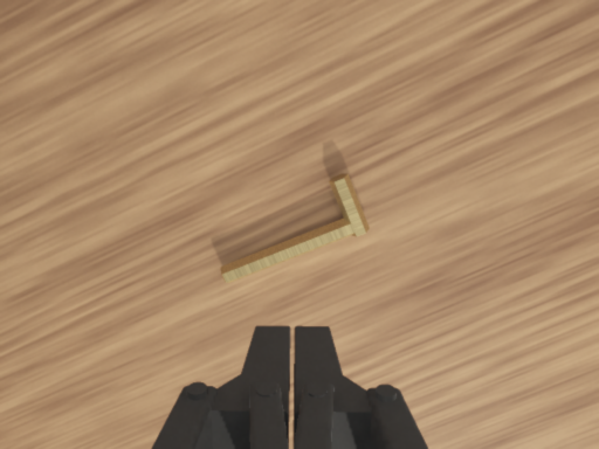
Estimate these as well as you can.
the hex key at (307, 240) distance from viewpoint	0.24 metres
the point at (35, 418) distance from viewpoint	0.27 metres
the point at (186, 267) distance from viewpoint	0.25 metres
the point at (379, 105) distance from viewpoint	0.23 metres
the point at (60, 144) distance from viewpoint	0.23 metres
the point at (452, 2) distance from viewpoint	0.21 metres
